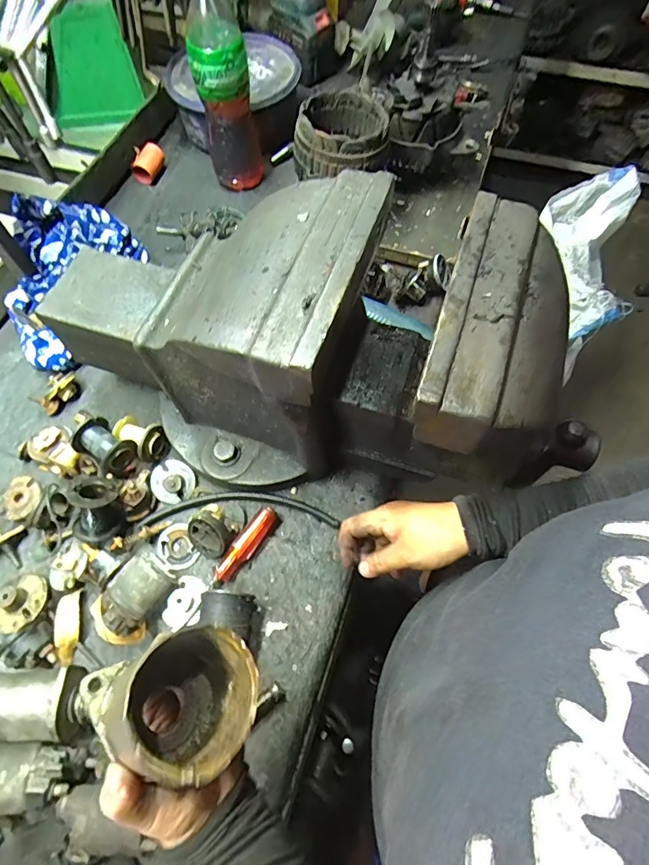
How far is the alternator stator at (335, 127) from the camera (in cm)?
61.3
